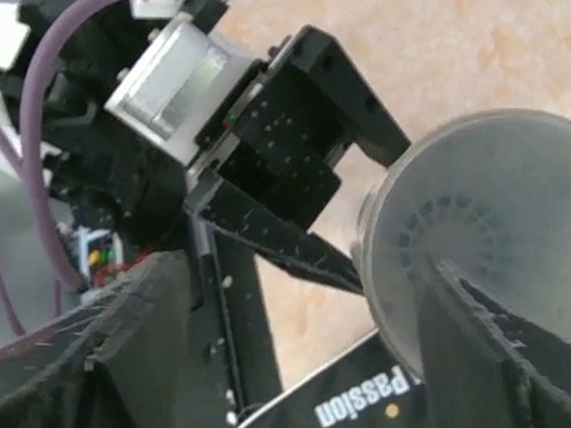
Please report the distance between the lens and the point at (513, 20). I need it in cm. about 59.3 cm
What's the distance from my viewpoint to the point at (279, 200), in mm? about 330 mm
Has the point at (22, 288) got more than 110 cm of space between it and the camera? nope
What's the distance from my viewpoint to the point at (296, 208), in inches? about 13.3 in
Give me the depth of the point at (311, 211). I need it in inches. about 13.6 in
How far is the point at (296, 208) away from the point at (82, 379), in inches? about 10.1 in
